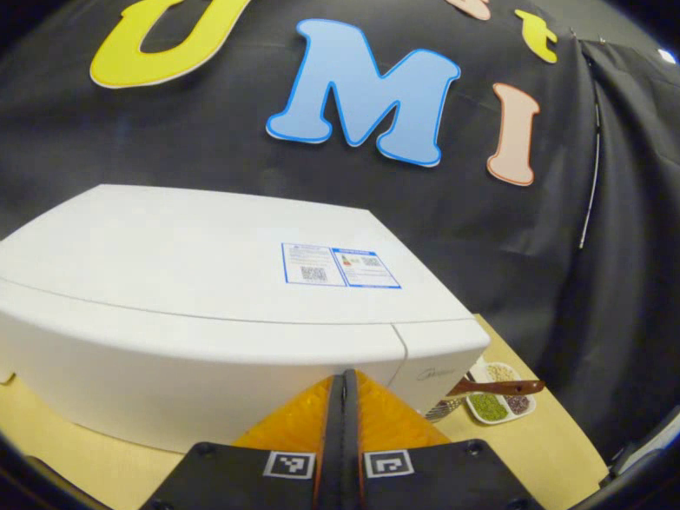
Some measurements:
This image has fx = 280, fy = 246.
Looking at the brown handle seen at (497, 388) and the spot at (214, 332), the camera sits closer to the spot at (214, 332).
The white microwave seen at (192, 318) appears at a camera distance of 13.0 cm.
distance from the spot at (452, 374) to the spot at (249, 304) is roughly 15.3 cm
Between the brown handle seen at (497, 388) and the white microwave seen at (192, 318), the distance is 31.8 cm.
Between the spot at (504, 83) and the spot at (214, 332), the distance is 81.9 cm.
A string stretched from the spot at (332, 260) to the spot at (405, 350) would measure 10.9 cm.
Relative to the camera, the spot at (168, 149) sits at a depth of 39.8 cm.
